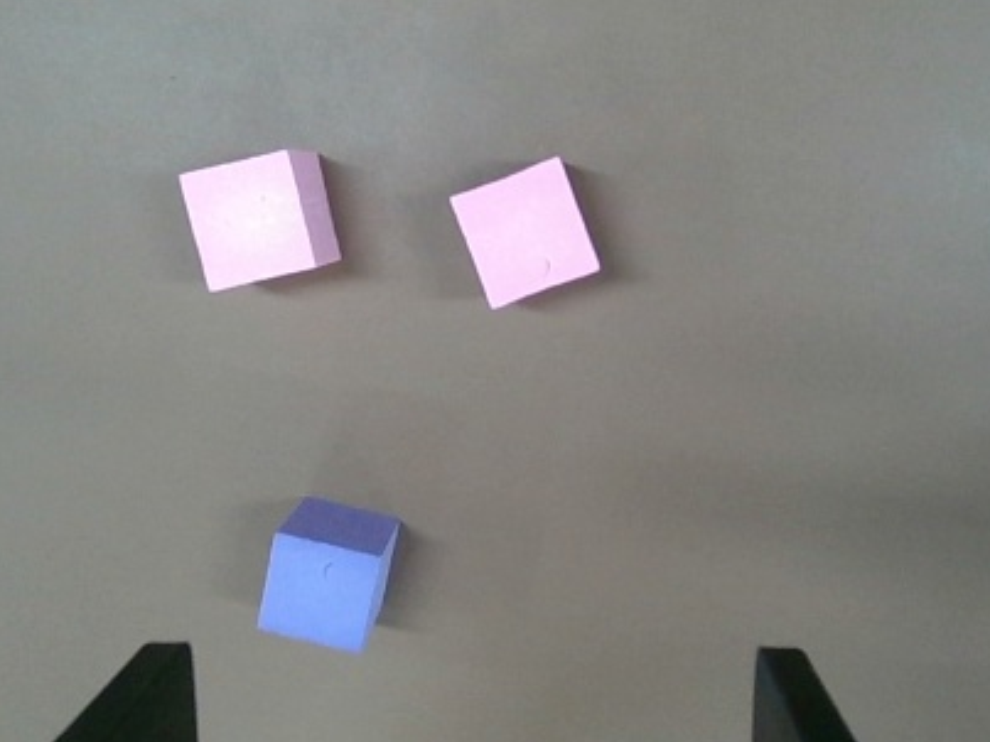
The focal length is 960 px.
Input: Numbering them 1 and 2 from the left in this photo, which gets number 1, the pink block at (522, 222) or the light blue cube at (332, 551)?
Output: the light blue cube
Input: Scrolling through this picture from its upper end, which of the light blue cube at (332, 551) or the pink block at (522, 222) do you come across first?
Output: the pink block
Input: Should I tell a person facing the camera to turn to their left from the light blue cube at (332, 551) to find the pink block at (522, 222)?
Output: yes
